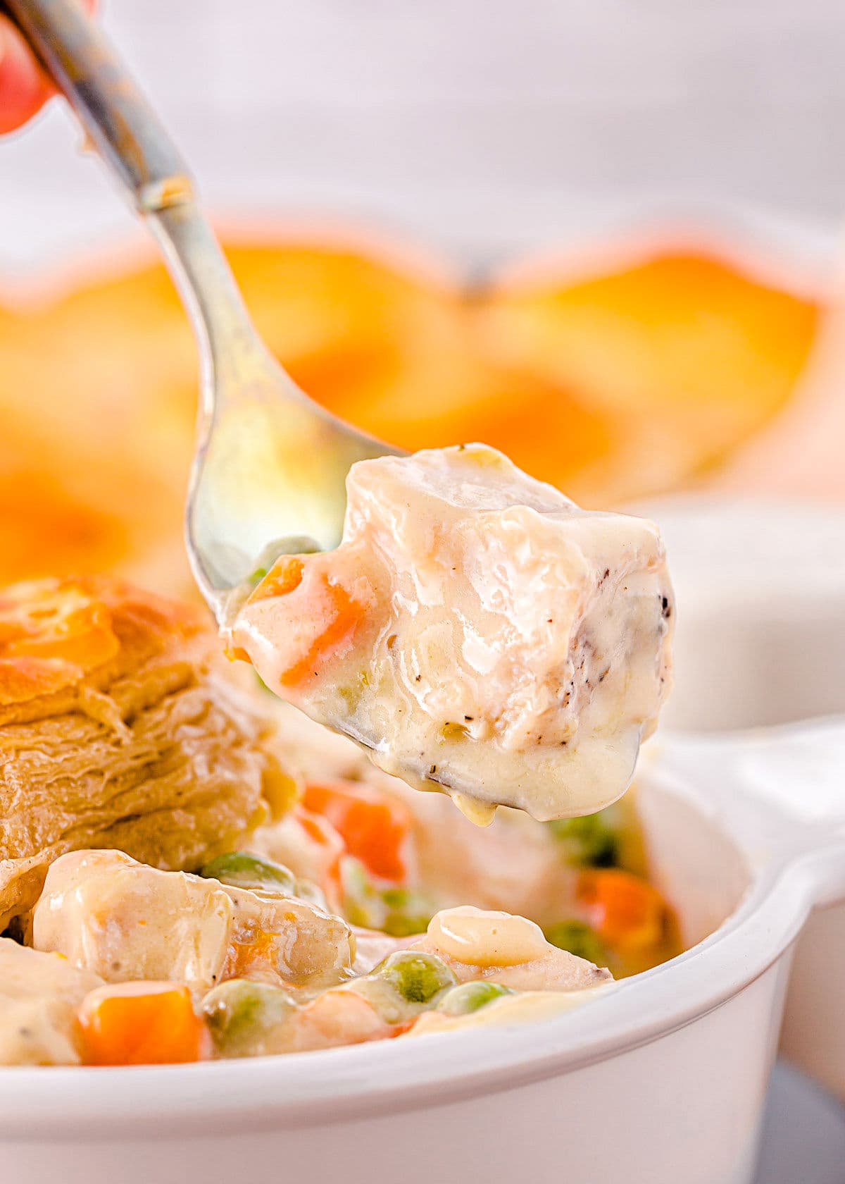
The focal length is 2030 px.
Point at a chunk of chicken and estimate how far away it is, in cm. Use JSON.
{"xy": [476, 632], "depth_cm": 18.9}
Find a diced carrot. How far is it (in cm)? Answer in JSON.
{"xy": [305, 614], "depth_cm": 19.2}
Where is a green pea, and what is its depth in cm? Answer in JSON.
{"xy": [250, 872], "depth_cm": 20.3}
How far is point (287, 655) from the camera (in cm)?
19.1
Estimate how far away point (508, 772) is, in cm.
19.0
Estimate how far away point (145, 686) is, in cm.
20.7
